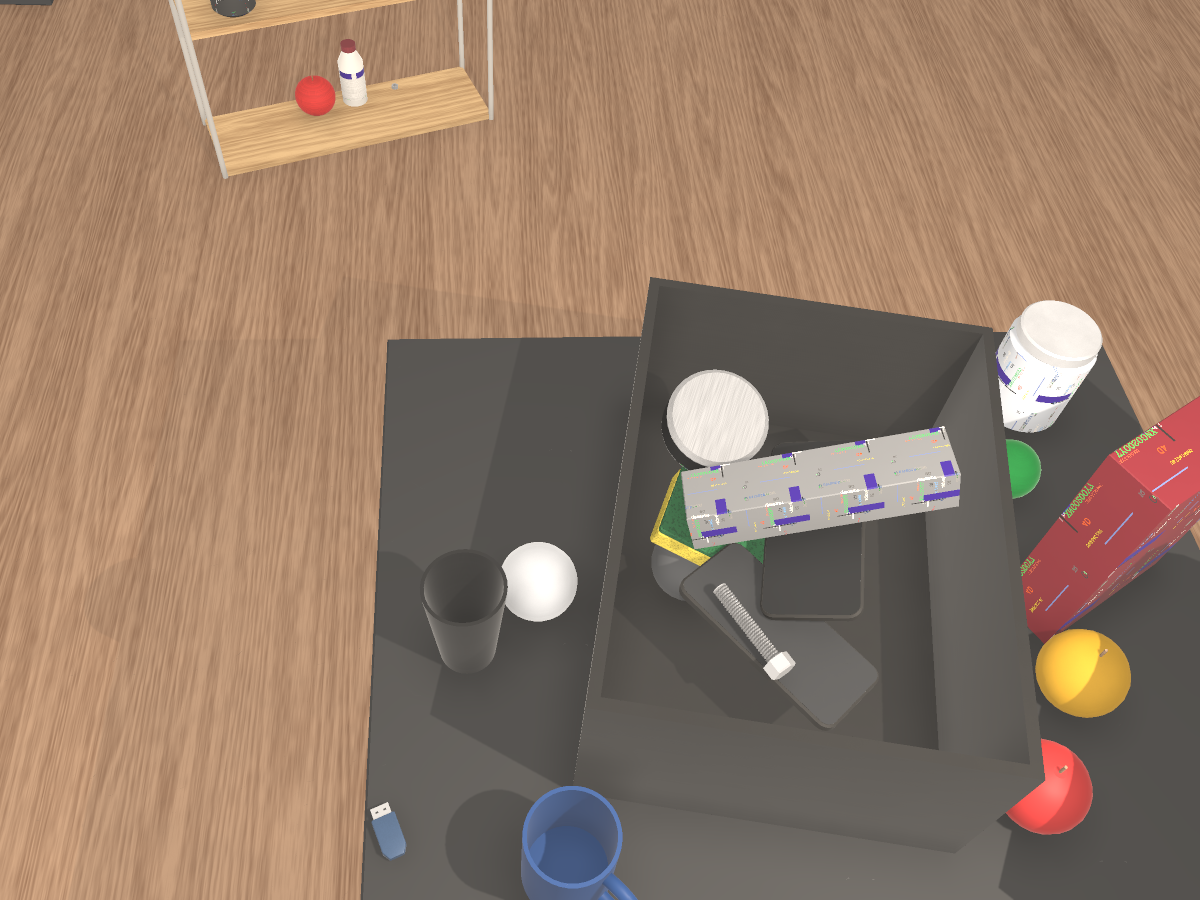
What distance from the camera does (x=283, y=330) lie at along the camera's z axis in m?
1.885

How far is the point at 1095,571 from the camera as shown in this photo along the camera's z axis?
33.05 inches

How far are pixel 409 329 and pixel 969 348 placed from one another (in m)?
1.194

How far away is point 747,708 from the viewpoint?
87.1 centimetres

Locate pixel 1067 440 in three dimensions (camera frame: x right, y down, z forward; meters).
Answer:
(0.473, -0.010, 1.068)

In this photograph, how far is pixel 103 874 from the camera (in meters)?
1.335

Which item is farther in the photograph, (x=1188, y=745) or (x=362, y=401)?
(x=362, y=401)

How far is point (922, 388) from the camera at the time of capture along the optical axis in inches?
38.42

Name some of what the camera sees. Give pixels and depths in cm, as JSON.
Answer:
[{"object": "box", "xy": [821, 488], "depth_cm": 79.5}, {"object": "plug", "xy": [388, 832], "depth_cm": 78.7}]

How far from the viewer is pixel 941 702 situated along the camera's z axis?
873 millimetres

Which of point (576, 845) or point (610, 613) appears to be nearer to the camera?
point (610, 613)

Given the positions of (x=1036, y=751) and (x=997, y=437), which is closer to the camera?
(x=1036, y=751)

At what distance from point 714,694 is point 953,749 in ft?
0.628

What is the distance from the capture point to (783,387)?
1001 mm

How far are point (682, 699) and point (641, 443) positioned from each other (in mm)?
262

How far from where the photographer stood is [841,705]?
777mm

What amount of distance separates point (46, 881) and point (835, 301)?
1.579 m

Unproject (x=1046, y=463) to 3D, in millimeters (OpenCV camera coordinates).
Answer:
(443, 13, 1048)
